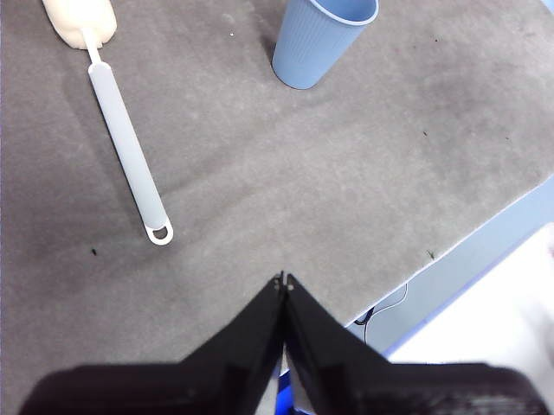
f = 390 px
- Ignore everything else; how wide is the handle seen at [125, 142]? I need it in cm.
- 1.8 cm
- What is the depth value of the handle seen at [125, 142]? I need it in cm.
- 32.2 cm
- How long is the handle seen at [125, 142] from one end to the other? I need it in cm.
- 16.4 cm
